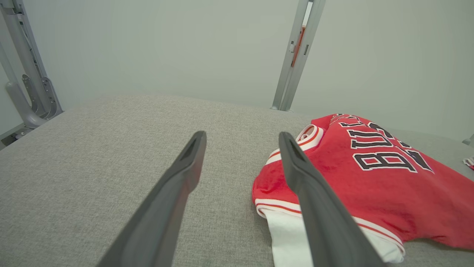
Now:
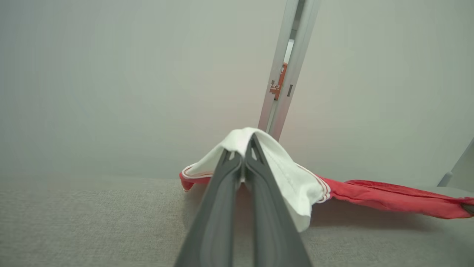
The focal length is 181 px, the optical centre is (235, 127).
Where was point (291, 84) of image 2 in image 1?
[307, 44]
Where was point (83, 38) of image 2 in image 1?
[156, 11]
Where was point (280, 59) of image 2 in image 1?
[300, 20]
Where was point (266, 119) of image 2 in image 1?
[286, 74]
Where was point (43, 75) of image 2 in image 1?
[130, 38]
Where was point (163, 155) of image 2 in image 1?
[206, 100]
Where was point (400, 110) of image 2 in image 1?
[411, 70]
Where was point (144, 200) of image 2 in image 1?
[204, 103]
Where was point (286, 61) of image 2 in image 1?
[304, 24]
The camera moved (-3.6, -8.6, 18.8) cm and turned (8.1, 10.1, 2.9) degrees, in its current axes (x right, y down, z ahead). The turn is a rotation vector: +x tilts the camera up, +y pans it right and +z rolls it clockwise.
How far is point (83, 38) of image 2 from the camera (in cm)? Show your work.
Same point in image 1: (156, 11)
Lens distortion: too large to triangulate
Estimated depth ~ 40.6 cm
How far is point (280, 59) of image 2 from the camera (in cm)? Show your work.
Same point in image 1: (300, 20)
Lens distortion: small
Without the rotation = (300, 20) rotated by (-8.1, -10.1, -2.9) degrees = (258, 54)
Shift in x = 258 - 280 = -22 px
Pixels from centre = 258 - 235 = 23 px
Depth = (focal length * move right - pixels from centre * move ahead) / shift = (181 * (-3.6) - 23 * 18.8) / (-22) = (-651.6 - 432.4) / (-22) = -1084 / (-22) = 49.3 cm
